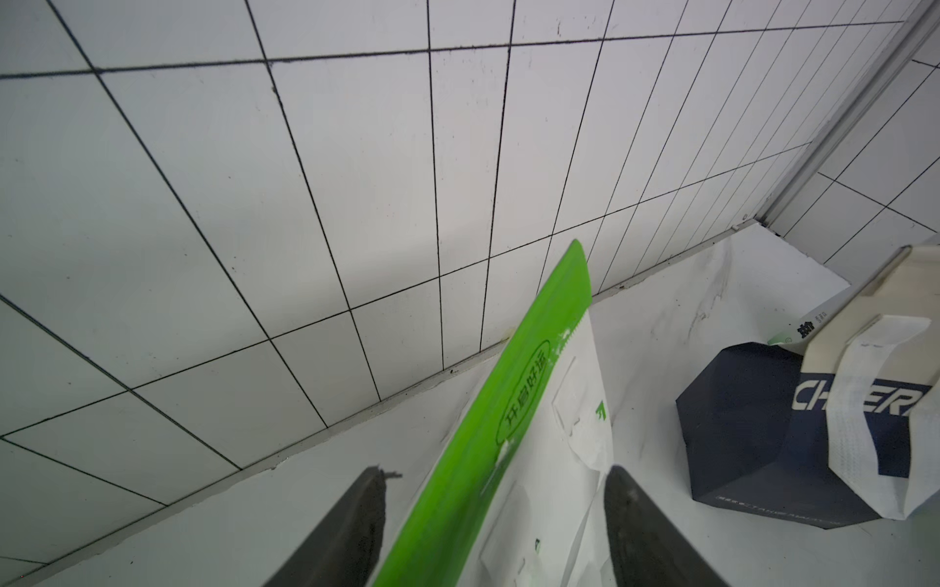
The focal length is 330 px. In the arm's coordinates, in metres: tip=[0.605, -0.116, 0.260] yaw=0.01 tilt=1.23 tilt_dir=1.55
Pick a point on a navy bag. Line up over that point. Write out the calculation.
Navy bag: at (752, 417)
Going straight down, the gripper lands at: (460, 578)
Error right in the image ≈ 0.221 m
Error up in the image ≈ 0.086 m
Image right, in the arm's axes = (cos(yaw), sin(yaw)) = (cos(0.01), sin(0.01)) = (1.000, 0.010)
Image up, in the arm's axes = (-sin(yaw), cos(yaw)) = (-0.010, 1.000)
Move = error right × image right + error up × image up = 0.221 × (1.000, 0.010) + 0.086 × (-0.010, 1.000) = (0.220, 0.088) m
Goal = tip + move = (0.605, -0.116) + (0.220, 0.088) = (0.825, -0.028) m
Length of the move = √(0.220² + 0.088²) = 0.237 m
Lined up already (within 0.02 m)? 0.237 ≥ 0.02, so no
